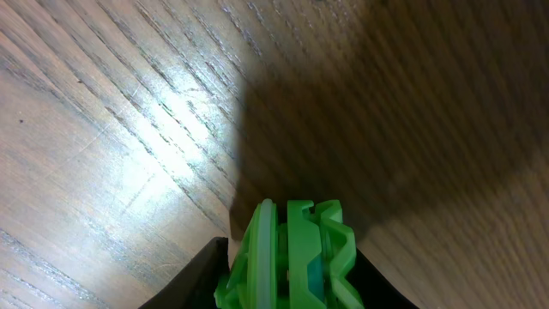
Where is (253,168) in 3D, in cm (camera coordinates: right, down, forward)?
(-0.8, 0.5, 9.4)

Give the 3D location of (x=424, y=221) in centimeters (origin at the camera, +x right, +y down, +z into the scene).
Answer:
(5.4, 2.5, 10.2)

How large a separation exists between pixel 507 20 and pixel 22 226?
17.5 cm

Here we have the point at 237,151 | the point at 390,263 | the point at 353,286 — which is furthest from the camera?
the point at 390,263

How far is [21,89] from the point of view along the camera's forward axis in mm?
83

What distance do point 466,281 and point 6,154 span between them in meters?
0.180

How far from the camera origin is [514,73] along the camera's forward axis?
0.079 m

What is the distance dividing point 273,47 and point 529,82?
75 mm

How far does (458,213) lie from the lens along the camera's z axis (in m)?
0.100

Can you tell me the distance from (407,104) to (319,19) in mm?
36

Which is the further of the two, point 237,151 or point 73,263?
point 73,263

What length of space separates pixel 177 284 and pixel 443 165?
0.286 ft

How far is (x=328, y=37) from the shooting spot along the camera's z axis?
0.076 metres

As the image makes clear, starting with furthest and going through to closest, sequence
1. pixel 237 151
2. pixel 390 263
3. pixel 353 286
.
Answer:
pixel 390 263 > pixel 237 151 > pixel 353 286

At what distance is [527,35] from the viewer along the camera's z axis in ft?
0.245

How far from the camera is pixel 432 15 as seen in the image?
73 mm

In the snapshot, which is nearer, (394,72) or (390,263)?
(394,72)

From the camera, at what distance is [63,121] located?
0.287 feet

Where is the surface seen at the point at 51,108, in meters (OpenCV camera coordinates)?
(-0.070, -0.014, 0.086)

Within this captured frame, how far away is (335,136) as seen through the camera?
0.289 ft

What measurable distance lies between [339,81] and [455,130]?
0.133ft

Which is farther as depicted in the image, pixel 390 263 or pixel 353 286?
pixel 390 263

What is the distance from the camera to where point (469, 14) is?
0.238 ft
